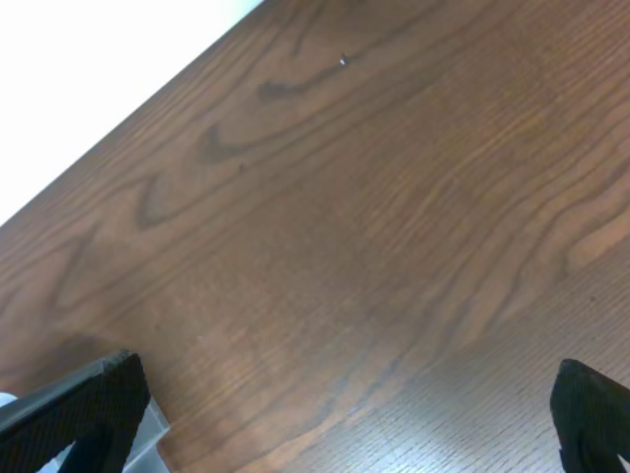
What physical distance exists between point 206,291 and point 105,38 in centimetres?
24.0

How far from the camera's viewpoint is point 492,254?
1.103 feet

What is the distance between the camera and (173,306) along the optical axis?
0.41 metres

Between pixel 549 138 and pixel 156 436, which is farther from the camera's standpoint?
pixel 156 436

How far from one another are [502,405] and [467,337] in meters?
0.06

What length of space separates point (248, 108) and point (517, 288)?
0.925 ft

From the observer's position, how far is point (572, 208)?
32.2 centimetres

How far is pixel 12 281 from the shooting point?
1.497ft

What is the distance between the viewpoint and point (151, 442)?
1.319 feet

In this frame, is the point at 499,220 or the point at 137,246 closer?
the point at 499,220

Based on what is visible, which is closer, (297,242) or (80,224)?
(297,242)

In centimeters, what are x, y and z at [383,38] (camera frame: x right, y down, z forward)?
(6.0, -17.2, 36.6)

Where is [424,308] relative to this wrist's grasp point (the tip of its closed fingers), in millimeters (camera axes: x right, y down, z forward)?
(85, 25, 254)

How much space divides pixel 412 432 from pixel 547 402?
0.11 meters

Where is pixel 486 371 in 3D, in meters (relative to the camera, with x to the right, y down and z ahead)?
(0.138, 0.108, 0.334)

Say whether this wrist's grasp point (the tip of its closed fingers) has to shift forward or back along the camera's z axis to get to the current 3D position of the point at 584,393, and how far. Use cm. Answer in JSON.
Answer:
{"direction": "back", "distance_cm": 1.8}

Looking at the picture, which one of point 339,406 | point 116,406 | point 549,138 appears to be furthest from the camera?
point 339,406

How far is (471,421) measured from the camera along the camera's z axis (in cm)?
33.6

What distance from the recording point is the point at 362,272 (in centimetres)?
36.3

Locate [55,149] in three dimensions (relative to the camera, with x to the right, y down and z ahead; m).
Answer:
(-0.261, -0.088, 0.444)

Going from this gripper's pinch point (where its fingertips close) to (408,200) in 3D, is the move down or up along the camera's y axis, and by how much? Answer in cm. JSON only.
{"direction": "up", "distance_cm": 6.5}

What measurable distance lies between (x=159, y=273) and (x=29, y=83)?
8.00 inches

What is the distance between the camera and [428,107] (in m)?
0.35

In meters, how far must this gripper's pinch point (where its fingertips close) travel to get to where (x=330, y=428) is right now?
0.30

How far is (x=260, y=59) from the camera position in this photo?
0.40 m

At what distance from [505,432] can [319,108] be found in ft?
1.02

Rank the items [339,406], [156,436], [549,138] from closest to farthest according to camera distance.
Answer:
1. [549,138]
2. [339,406]
3. [156,436]
